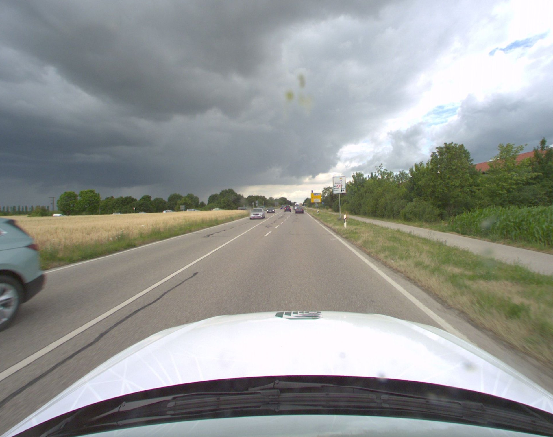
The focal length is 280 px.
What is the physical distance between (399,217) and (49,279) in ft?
87.4

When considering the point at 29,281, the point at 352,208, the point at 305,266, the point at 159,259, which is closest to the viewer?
the point at 29,281

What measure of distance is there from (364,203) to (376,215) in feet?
25.6

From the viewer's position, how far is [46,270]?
15.1ft

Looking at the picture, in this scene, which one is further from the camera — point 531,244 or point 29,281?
point 531,244

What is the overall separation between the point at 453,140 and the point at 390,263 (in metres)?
20.6

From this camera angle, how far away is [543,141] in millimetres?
22944

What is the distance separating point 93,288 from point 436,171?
2455 cm

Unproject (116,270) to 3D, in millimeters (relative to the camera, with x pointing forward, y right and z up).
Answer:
(7554, -4053, -1309)

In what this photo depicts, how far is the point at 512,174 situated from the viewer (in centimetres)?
2246

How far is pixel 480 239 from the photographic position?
11750mm

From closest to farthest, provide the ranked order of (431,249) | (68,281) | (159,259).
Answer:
(68,281)
(431,249)
(159,259)

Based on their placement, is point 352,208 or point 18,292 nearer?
point 18,292

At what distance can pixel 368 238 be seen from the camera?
11385 mm

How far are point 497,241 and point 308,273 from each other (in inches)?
377

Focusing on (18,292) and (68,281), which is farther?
(68,281)

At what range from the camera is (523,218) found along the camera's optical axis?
11.4 metres

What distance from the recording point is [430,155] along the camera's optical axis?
76.6ft

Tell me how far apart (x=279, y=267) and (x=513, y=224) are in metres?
11.7

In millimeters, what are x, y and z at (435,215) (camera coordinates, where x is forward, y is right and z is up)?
(21665, 12801, 233)

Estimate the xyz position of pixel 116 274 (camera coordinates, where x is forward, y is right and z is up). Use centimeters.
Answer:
(719, -386, -134)

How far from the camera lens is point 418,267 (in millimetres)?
6008

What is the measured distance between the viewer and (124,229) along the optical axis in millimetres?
16184
